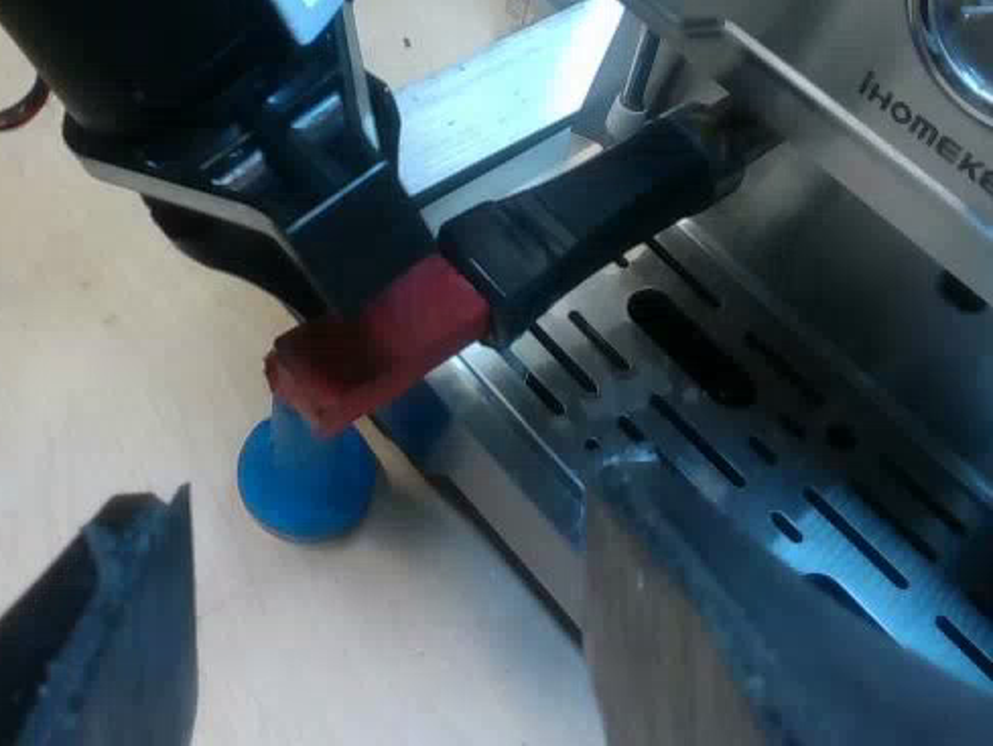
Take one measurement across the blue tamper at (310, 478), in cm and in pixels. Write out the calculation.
Actual size ≈ 5.0 cm
Edge pixels: (242, 453), (369, 501)
Size in pixels = sqrt((369 - 242)^2 + (501 - 453)^2) = 136 px
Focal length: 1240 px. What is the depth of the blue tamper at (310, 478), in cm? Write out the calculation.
Distance = focal length * actual size / size in pixels = 1240 * 5.0 / 136 = 45.6 cm
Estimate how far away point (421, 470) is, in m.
0.471
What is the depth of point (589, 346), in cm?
44.1
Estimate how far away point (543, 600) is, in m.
0.444
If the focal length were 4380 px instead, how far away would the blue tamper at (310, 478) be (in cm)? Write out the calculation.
Distance = focal length * actual size / size in pixels = 4380 * 5.0 / 136 = 161.0 cm
